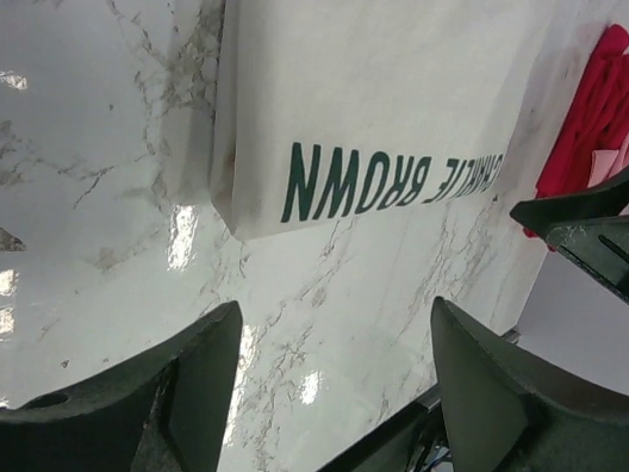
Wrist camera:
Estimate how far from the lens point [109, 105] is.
0.142m

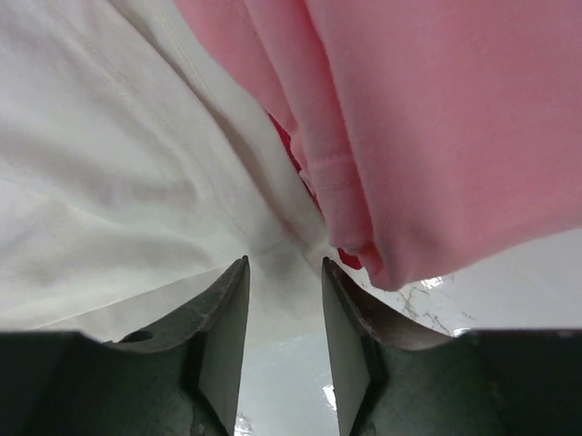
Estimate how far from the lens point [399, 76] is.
0.076m

